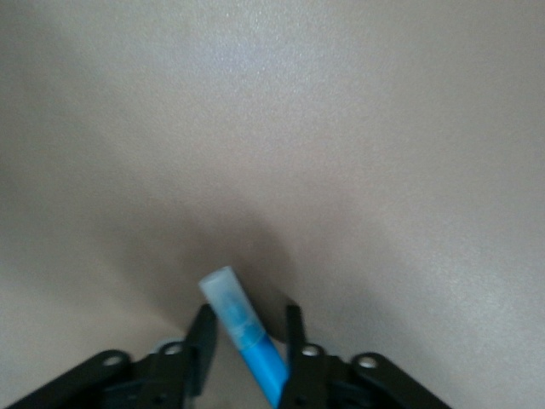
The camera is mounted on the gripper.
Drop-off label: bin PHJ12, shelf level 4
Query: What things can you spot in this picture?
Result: There's a blue marker-like object with a pale cap, a pair of black gripper fingers, and a plain greyish-beige surface.
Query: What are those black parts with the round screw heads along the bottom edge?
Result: They look like the two fingers of a gripper.
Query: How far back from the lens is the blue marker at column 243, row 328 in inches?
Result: It's 5.7 inches away.
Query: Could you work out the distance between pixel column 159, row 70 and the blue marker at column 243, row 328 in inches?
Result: Straight line: 4.7 inches.
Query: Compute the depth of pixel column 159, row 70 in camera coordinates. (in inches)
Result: That's 5.6 inches.
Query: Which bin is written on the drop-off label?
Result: Bin PHJ12
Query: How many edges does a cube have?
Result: Twelve edges
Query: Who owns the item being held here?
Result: I can't tell from the photo.
